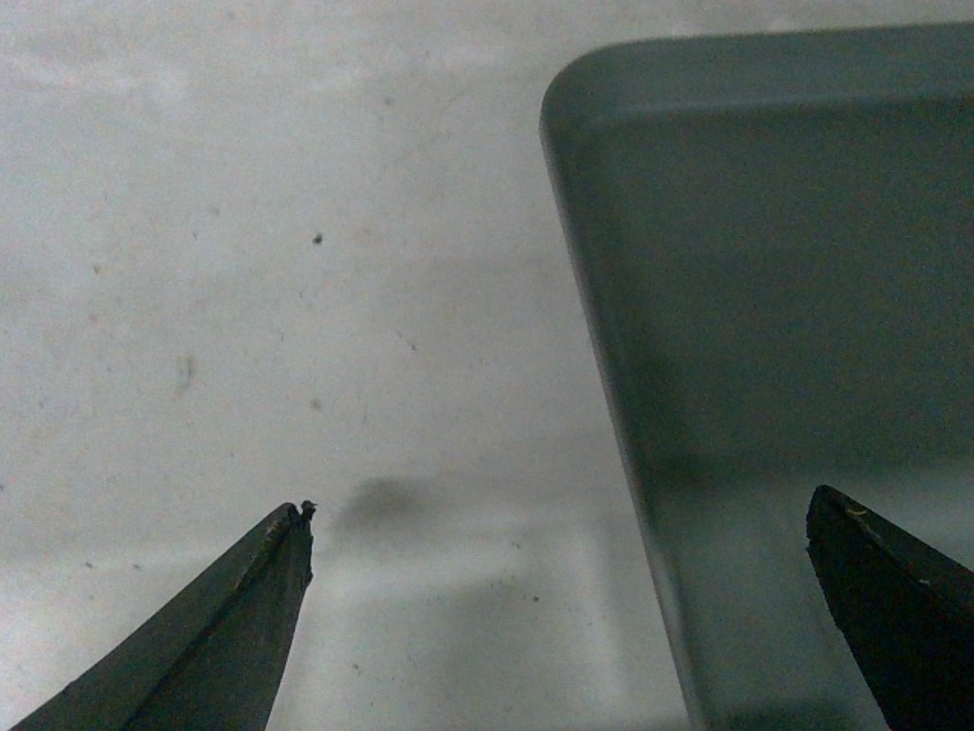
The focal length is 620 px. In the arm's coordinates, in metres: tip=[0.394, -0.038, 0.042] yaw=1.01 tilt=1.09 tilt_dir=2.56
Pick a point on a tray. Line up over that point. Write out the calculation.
Tray: at (792, 274)
Where the gripper would land: (543, 539)
Offset right in the picture ≈ 0.064 m
Offset up in the picture ≈ 0.062 m
Picture right, in the arm's axes = (cos(yaw), sin(yaw)) = (cos(1.01), sin(1.01)) = (0.532, 0.847)
Picture up, in the arm's axes = (-sin(yaw), cos(yaw)) = (-0.847, 0.532)
Move = offset right * picture right + offset up * picture up = 0.064 * (0.532, 0.847) + 0.062 * (-0.847, 0.532) = (-0.018, 0.087) m
Goal = tip + move = (0.394, -0.038) + (-0.018, 0.087) = (0.376, 0.049) m
Distance to move = sqrt((-0.018)^2 + 0.087^2) = 0.089 m
Lined up to begin with (within 0.02 m)? 0.089 >= 0.02, so no
